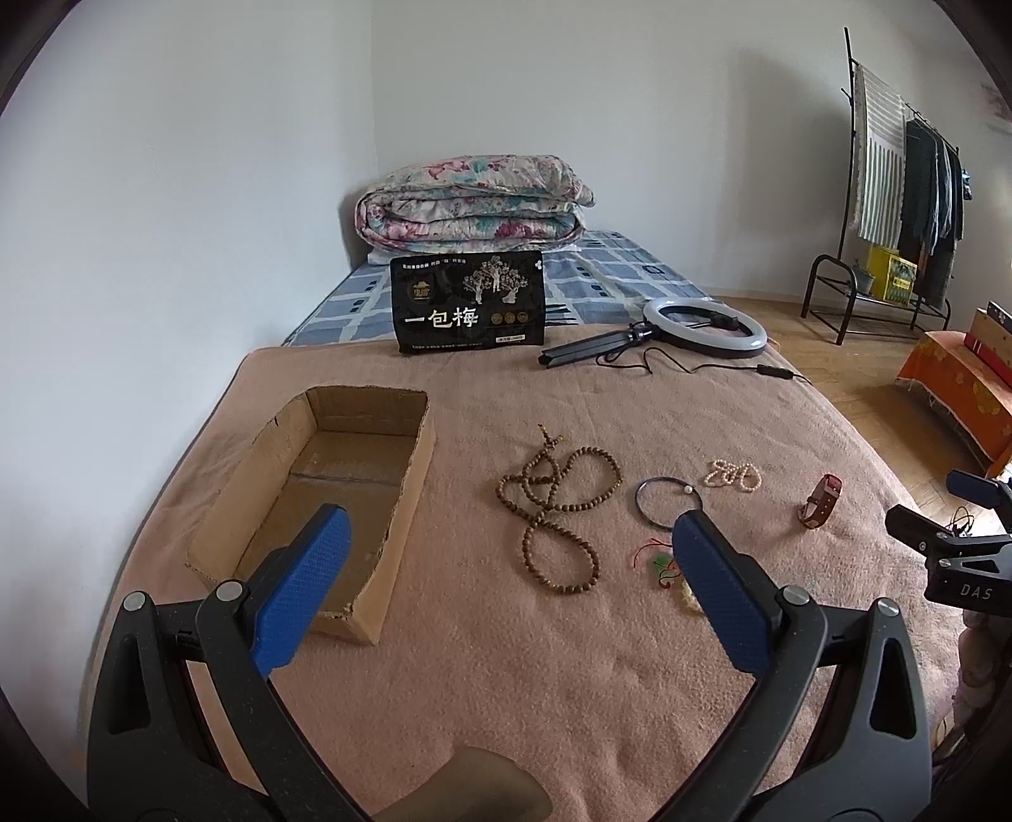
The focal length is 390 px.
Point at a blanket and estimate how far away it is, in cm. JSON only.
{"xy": [504, 201], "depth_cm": 108.7}
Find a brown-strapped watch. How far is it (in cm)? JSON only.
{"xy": [813, 515], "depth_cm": 27.9}
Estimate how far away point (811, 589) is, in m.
0.240
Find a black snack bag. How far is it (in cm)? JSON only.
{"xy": [451, 301], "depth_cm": 57.7}
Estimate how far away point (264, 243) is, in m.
0.631
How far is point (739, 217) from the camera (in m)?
1.553
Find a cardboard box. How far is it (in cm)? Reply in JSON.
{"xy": [356, 449], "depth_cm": 41.5}
